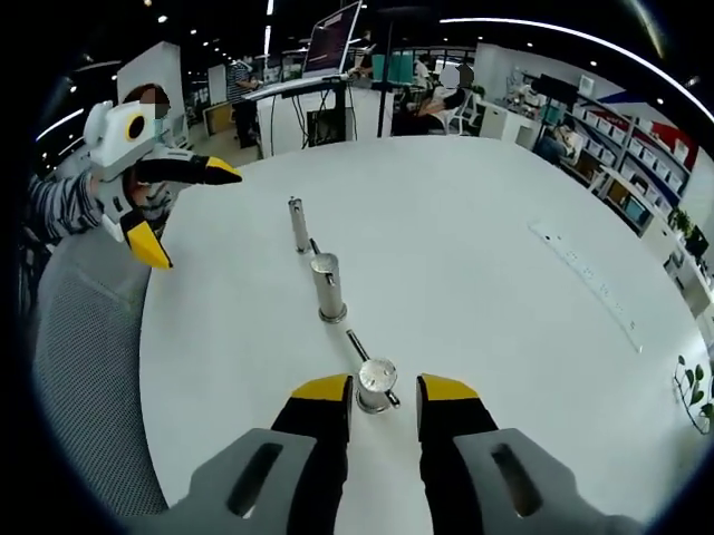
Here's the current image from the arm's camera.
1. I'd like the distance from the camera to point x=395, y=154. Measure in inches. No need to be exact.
Approx. 19 inches.
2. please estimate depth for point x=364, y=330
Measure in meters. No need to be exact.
Approx. 0.20 meters.
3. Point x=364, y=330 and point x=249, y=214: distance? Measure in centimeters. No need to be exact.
Approx. 25 centimeters.
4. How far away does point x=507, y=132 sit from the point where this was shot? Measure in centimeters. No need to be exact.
Approx. 238 centimeters.
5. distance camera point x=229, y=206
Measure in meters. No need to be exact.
Approx. 0.33 meters.
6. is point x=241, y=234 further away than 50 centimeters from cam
No.
